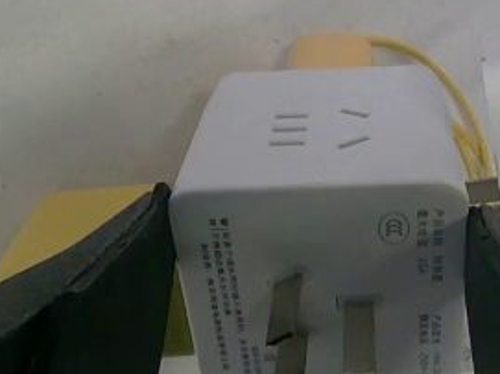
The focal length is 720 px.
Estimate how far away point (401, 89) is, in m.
0.169
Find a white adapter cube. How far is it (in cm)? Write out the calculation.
Location: (321, 190)
Opposite edges: (176, 237), (464, 230)
Size in pixels = √((464 - 176)² + (237 - 230)²) = 288 px
True size ≈ 5.5 cm
Distance from the camera = focal length × true size / size in pixels = 720 × 5.5 / 288 = 13.8 cm
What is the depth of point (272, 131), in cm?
15.4
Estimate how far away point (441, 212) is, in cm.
13.4
